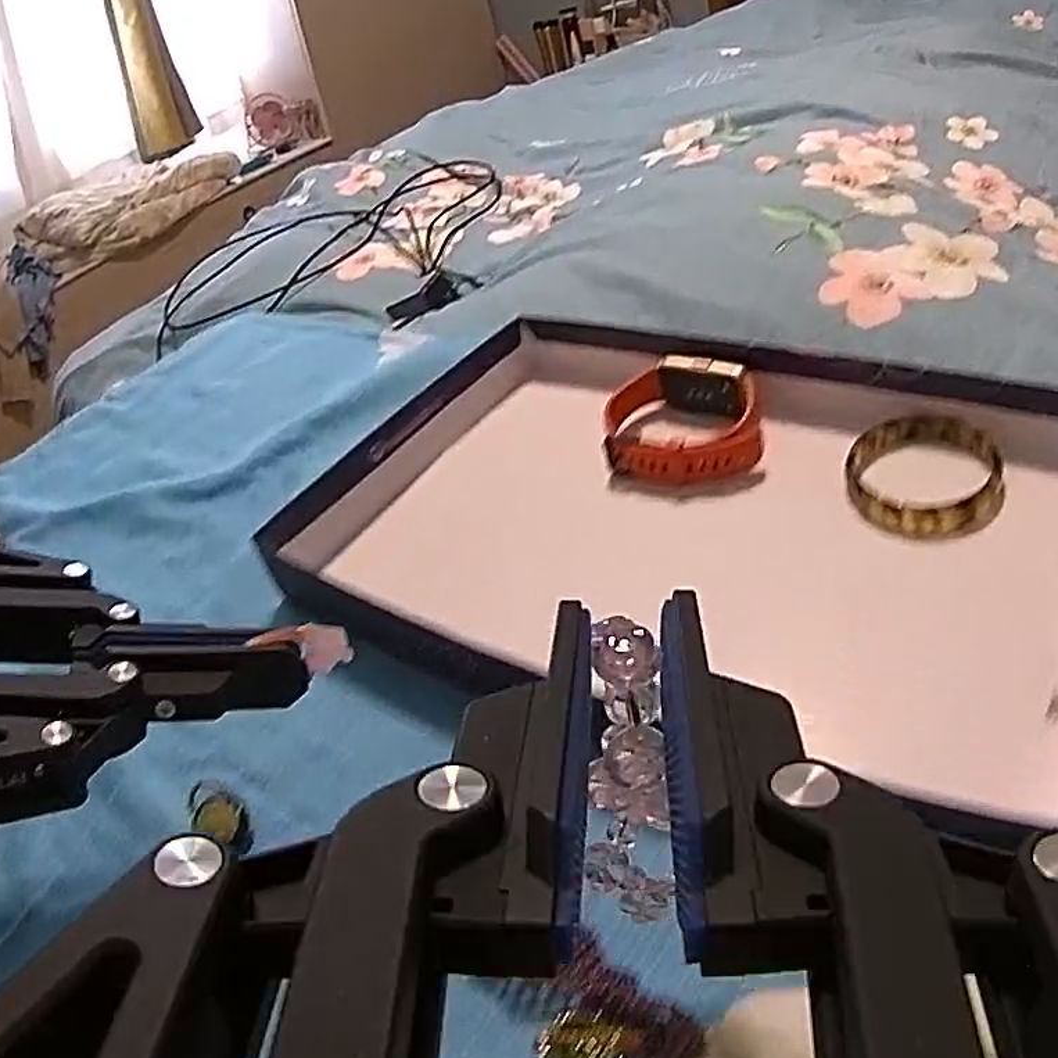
> Does a rightward nudge carry the box located at x=949, y=673 toward the centre or away from the centre of the image?
away from the centre
> If I flick the orange watch sideways toward whichever left-or-right border of the image is farthest, does it go left or right?
left
